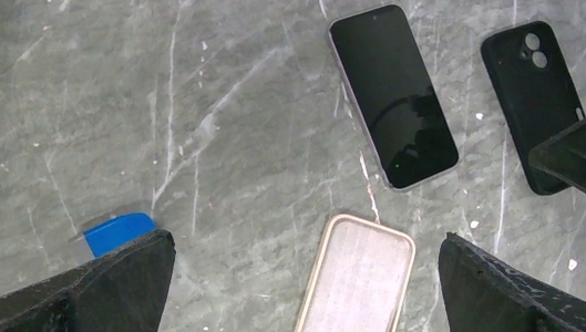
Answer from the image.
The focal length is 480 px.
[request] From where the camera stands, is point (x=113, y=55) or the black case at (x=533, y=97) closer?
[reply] Point (x=113, y=55), by the look of it.
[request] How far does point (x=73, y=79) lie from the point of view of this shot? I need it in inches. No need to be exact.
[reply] About 14 in.
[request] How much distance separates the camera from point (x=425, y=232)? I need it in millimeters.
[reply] Depth: 388 mm.
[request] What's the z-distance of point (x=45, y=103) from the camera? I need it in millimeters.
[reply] 344 mm.
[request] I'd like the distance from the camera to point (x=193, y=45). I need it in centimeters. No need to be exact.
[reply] Approximately 37 cm.
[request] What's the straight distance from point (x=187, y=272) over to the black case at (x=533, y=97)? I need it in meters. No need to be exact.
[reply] Looks like 0.33 m.
